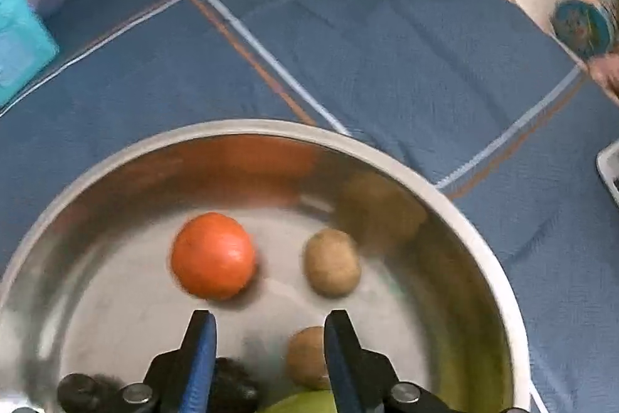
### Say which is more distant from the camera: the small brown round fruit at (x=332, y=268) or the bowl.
The bowl.

